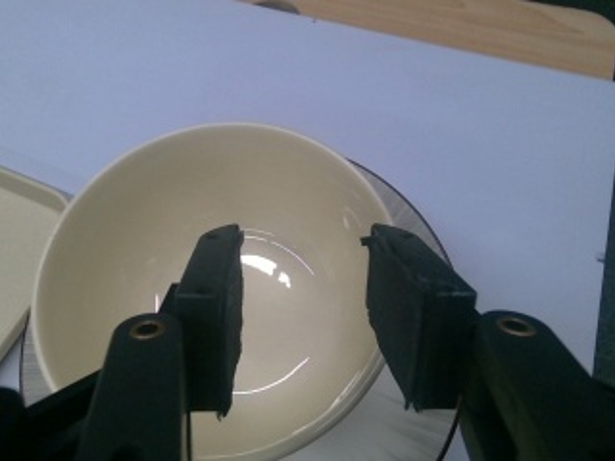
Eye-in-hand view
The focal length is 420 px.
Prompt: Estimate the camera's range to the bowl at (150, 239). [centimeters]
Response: Approximately 16.5 centimeters.

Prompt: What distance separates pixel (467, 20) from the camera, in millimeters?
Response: The depth is 329 millimeters.

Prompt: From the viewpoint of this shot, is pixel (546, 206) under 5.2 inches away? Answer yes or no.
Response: no

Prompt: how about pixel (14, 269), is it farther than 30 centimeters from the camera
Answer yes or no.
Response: no

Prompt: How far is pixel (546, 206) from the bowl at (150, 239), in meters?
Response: Just about 0.204 meters.

